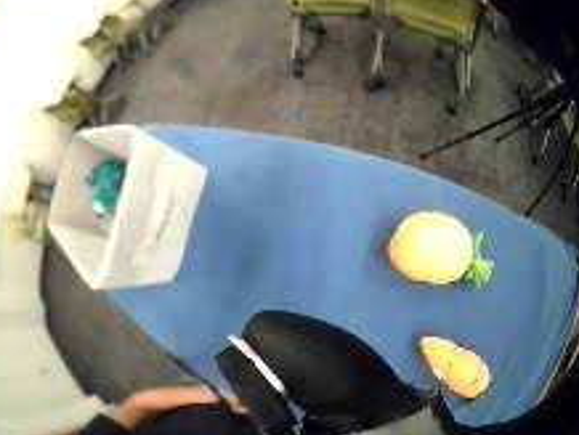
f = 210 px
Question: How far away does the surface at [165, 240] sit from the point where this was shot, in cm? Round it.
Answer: 30 centimetres

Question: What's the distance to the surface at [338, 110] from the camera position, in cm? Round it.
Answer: 117 centimetres

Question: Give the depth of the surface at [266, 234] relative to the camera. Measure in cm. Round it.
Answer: 33 centimetres

